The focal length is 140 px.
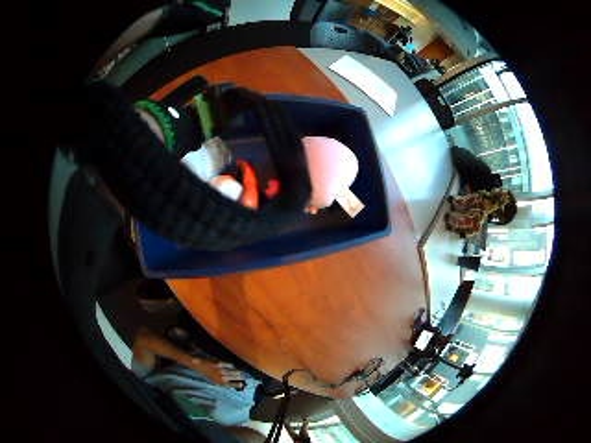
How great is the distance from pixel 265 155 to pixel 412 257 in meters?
0.527

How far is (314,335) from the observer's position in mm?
273

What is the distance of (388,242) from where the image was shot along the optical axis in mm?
336

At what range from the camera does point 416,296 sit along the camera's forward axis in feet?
1.275

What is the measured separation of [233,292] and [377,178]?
0.348 meters

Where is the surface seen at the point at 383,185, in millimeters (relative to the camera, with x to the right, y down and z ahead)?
(145, -49, 218)

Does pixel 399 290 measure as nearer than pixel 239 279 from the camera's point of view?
No

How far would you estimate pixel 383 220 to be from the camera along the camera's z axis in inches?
8.93

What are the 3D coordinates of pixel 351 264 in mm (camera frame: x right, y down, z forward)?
(121, 120, 302)

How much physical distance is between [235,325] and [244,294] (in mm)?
90

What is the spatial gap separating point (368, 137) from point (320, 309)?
0.374 metres

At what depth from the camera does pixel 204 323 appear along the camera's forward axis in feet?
0.696

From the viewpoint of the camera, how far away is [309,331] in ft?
0.886

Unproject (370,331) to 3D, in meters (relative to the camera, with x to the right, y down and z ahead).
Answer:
(0.222, 0.374, 0.321)

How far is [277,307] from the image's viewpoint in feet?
0.837

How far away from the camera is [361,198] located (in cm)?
26.0

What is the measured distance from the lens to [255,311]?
24.4cm

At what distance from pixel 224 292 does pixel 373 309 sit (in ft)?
1.291

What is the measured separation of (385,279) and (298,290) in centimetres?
25.3

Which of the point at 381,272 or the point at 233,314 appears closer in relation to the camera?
the point at 233,314
